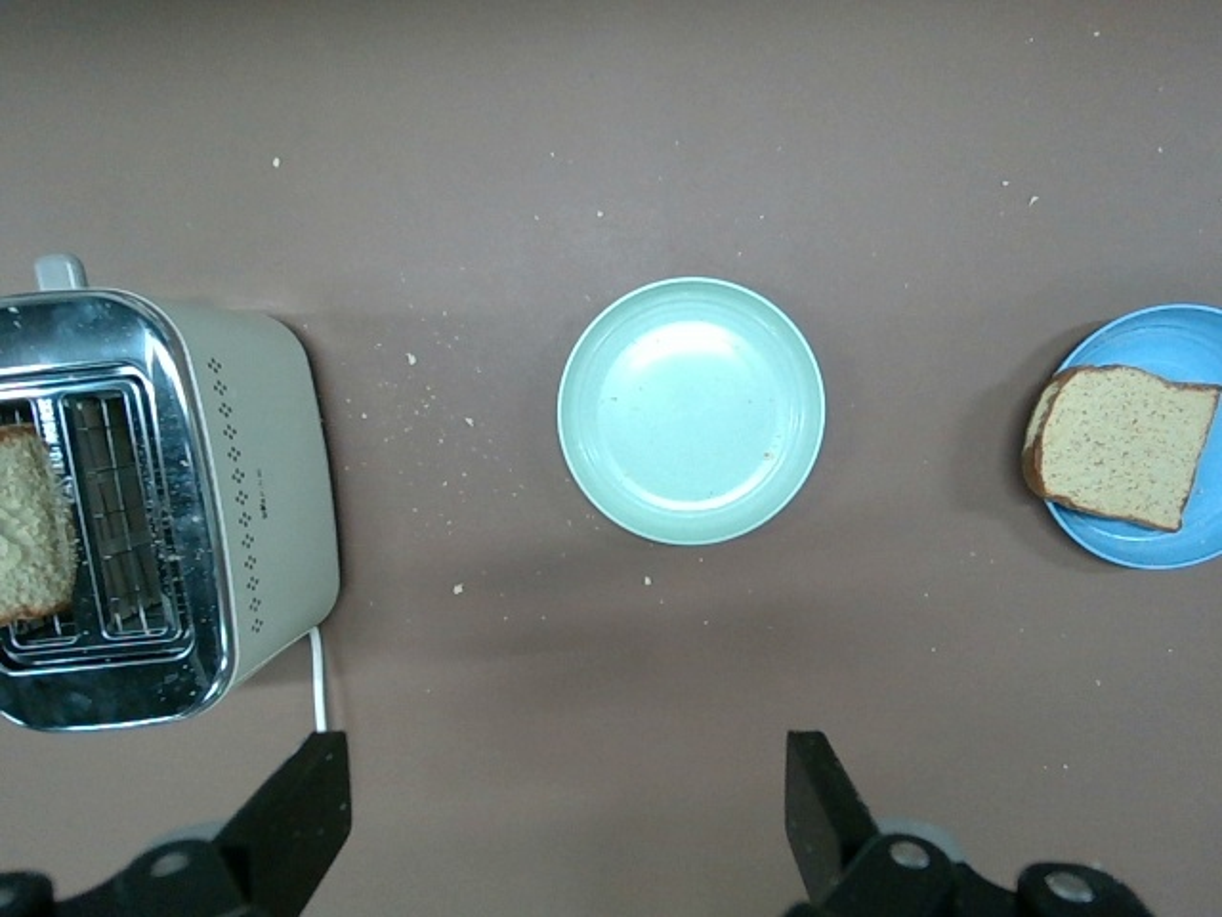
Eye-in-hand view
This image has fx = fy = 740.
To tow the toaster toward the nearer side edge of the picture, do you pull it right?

no

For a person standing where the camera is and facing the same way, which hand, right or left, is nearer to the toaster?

left

